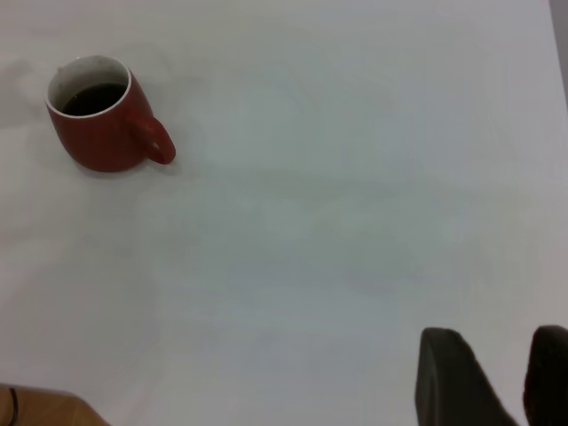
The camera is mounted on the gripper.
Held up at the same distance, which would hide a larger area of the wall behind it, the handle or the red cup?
The red cup.
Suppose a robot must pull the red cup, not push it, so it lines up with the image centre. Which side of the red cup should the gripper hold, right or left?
Right.
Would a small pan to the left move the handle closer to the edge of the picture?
No.
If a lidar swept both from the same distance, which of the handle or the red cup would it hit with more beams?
The red cup.
